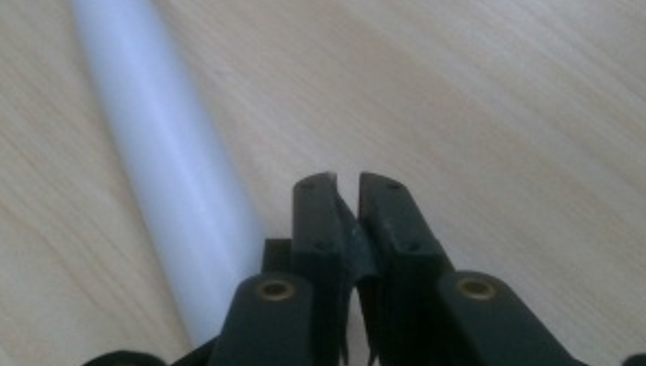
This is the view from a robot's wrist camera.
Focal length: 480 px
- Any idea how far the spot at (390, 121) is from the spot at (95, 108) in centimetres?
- About 9 cm
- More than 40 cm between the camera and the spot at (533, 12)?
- No
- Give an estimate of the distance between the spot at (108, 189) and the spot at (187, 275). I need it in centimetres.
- About 5 cm
